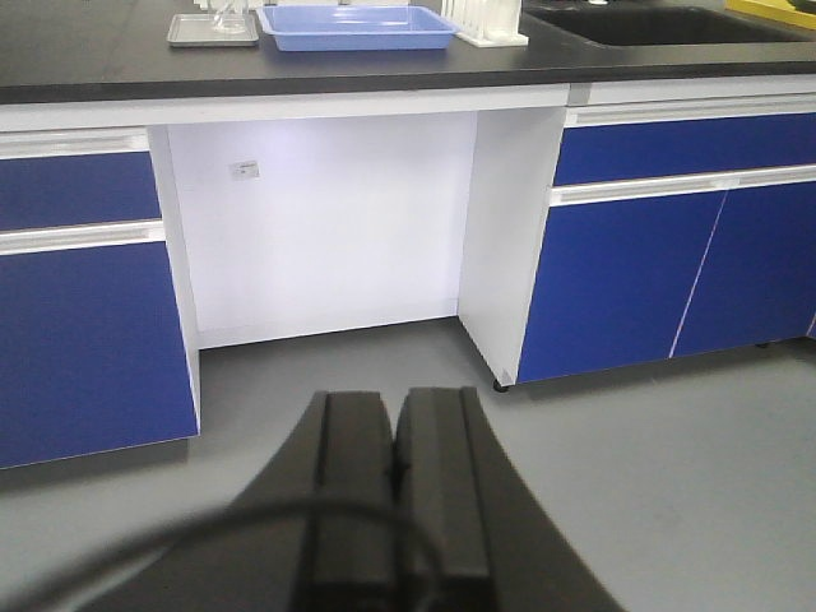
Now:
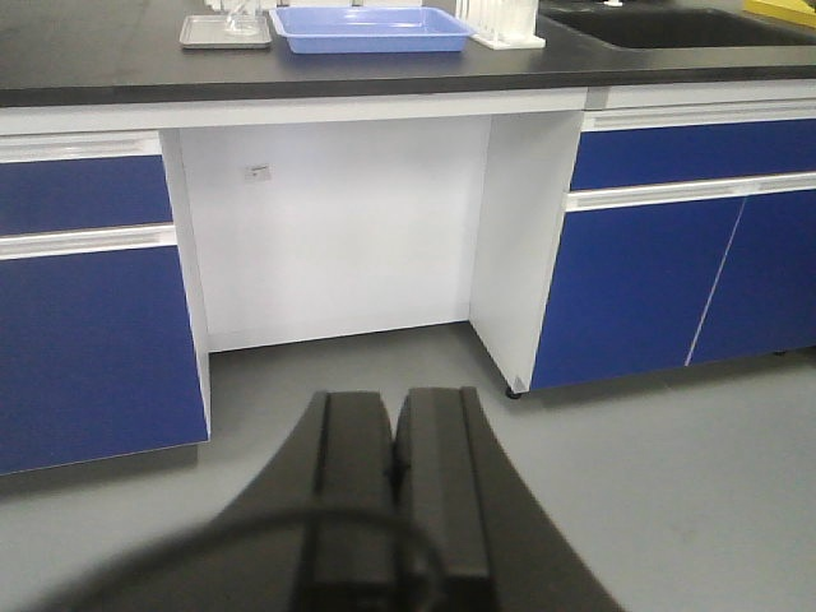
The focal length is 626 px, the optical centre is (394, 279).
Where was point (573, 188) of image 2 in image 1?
[556, 183]
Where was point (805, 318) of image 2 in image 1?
[786, 310]
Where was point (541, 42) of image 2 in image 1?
[524, 40]
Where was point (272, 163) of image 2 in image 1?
[260, 160]
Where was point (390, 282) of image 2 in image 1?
[379, 278]
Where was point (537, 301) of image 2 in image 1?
[523, 295]
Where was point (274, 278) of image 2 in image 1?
[264, 274]
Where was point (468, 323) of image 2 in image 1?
[457, 318]
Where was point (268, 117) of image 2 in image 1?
[255, 114]
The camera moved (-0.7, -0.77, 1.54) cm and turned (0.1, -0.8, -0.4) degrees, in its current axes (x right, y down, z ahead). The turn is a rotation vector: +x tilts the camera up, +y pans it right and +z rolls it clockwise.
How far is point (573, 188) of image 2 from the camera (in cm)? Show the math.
In image 1: (556, 183)
Lens distortion: small
With the camera's turn undone = (556, 183) rotated by (-0.1, 0.8, 0.4) degrees = (566, 185)
Parallax in x = 566 − 573 = -7 px, too small to triangulate
Estimated depth ≈ 108.9 cm
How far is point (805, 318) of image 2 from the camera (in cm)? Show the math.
In image 1: (786, 310)
Lens distortion: small
With the camera's turn undone = (786, 310) rotated by (-0.1, 0.8, 0.4) degrees = (798, 314)
Parallax in x = 798 − 805 = -7 px, too small to triangulate
Estimated depth ≈ 145.3 cm
